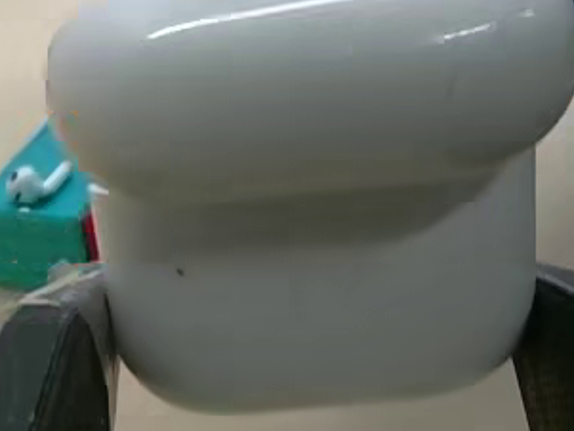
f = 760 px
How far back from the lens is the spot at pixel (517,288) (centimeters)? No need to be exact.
9 centimeters.
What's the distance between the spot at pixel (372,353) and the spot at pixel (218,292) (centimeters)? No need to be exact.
2 centimeters.
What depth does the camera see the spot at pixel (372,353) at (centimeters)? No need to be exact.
9 centimeters.
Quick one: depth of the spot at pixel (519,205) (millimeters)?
86 millimeters.
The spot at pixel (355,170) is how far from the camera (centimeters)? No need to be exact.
8 centimeters.
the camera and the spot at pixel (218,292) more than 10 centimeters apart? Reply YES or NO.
NO.
